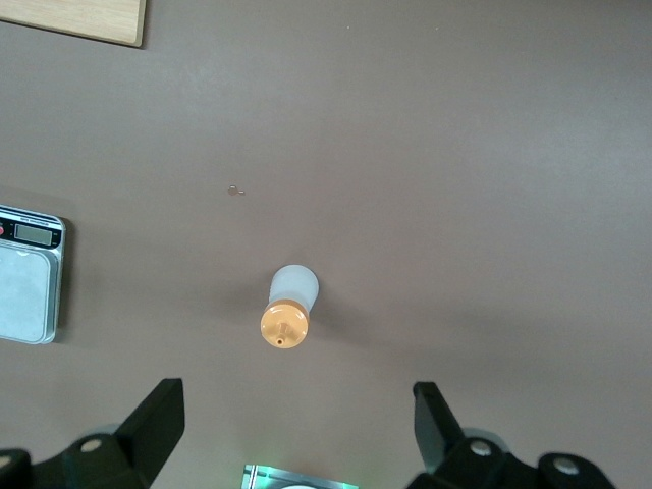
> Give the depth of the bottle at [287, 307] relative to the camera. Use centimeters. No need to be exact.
44 centimeters
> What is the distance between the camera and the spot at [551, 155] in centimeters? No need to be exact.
55 centimeters
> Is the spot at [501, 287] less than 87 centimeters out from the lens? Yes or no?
yes
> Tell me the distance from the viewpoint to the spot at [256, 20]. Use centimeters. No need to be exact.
53 centimeters
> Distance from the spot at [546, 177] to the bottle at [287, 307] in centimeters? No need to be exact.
41 centimeters
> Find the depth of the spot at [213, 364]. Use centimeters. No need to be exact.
63 centimeters
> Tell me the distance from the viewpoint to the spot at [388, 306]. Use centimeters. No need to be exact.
60 centimeters
